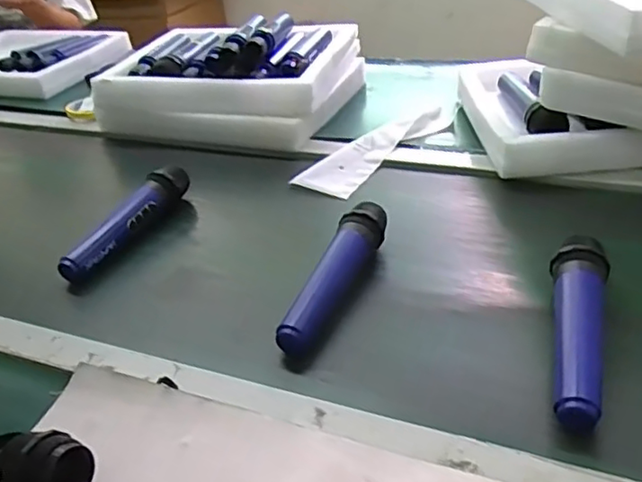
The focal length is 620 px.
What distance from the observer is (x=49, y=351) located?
57.6cm

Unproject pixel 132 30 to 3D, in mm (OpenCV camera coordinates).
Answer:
(-688, -770, 2260)

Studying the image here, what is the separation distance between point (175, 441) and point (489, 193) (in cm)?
47.1

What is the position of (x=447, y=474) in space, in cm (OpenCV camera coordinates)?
(8.5, 15.8, 41.8)

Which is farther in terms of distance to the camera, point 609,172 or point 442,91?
point 442,91

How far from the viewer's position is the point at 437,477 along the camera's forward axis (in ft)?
1.369

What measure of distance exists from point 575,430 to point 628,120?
1.321 ft

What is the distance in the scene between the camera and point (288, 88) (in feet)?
2.757

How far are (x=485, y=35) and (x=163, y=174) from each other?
2.157 metres

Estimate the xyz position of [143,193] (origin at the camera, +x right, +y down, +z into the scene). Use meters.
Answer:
(-0.209, -0.056, 0.728)

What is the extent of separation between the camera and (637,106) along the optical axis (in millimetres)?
687

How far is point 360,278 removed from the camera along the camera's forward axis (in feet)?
2.010

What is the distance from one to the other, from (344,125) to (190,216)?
420mm

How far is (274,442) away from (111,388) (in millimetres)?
145

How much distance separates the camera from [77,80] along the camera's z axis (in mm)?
1195

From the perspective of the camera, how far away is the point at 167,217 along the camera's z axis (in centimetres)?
74.4

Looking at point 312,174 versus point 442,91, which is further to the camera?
point 442,91

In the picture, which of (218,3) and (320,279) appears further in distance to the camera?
(218,3)

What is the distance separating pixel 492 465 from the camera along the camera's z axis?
426 millimetres

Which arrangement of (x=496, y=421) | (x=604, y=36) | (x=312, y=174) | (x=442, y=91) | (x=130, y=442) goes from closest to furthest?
(x=130, y=442)
(x=496, y=421)
(x=604, y=36)
(x=312, y=174)
(x=442, y=91)

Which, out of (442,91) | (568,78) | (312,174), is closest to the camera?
(568,78)

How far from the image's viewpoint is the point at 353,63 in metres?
1.033

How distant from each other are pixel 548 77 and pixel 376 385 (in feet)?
1.377
